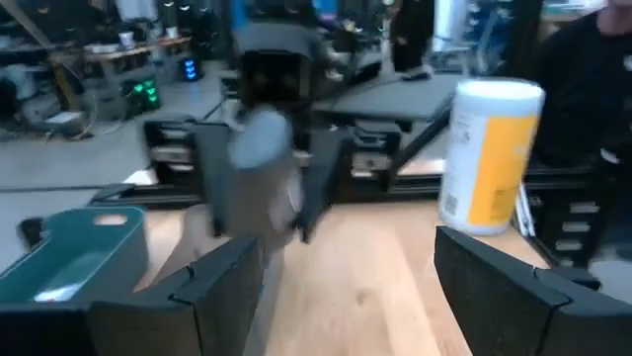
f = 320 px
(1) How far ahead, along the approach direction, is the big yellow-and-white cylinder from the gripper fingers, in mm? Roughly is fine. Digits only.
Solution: 315
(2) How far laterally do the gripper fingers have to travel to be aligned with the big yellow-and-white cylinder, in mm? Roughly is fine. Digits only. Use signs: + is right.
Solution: 216
